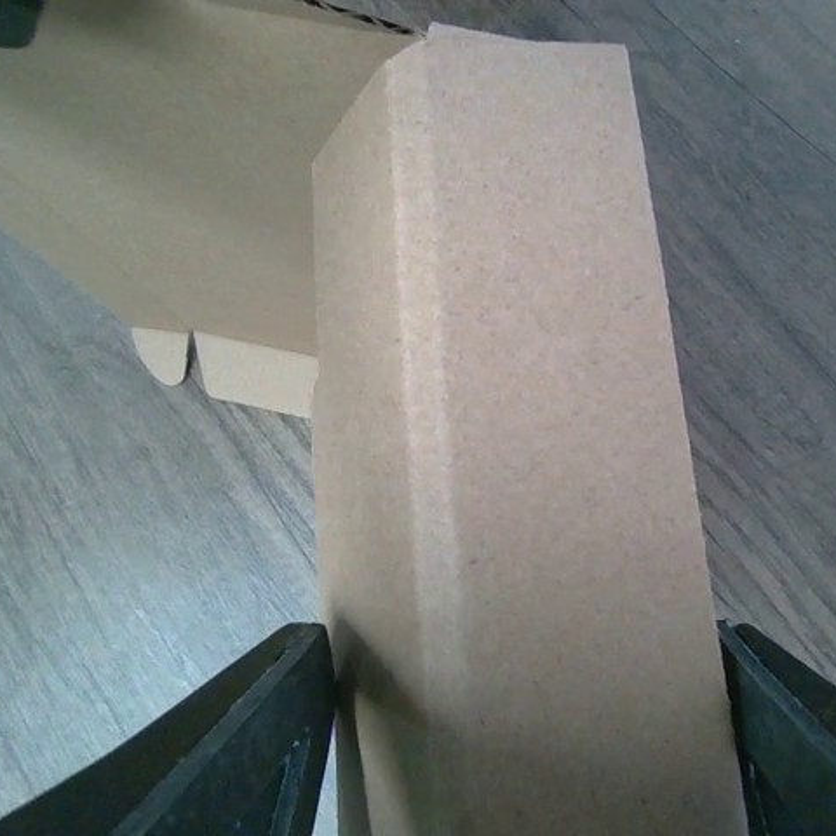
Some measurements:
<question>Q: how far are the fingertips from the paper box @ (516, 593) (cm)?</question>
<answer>2.5 centimeters</answer>
